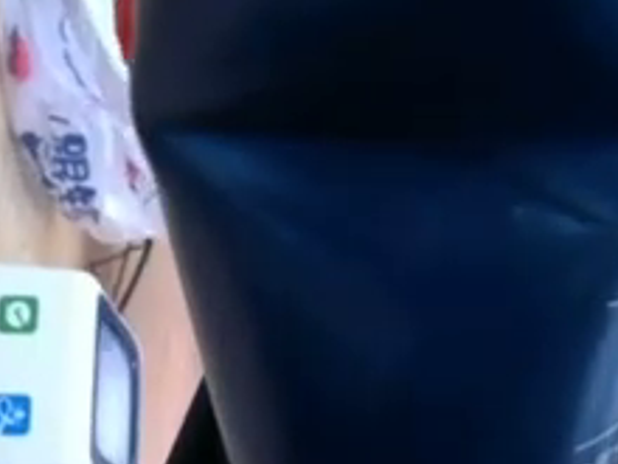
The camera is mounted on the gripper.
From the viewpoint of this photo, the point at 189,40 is 5.6 cm away.
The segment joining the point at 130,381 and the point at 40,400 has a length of 9.4 cm.
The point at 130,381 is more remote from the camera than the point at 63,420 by 9.3 cm.
